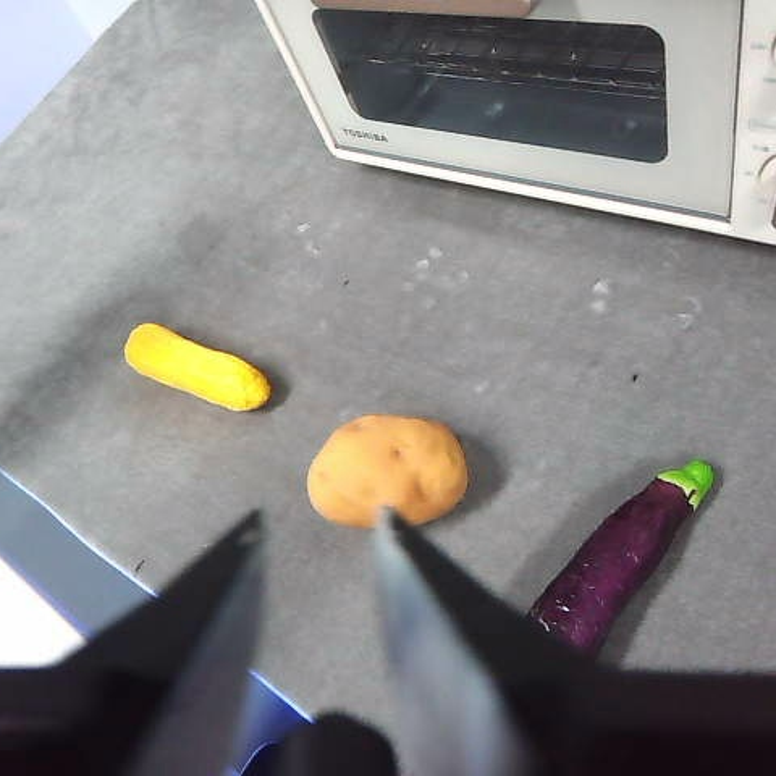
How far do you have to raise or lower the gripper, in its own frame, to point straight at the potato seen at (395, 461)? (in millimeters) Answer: It's 104 mm down.
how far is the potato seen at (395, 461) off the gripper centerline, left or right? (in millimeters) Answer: Close to 39 mm right.
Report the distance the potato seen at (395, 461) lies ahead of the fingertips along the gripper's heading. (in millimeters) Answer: 228 mm more.
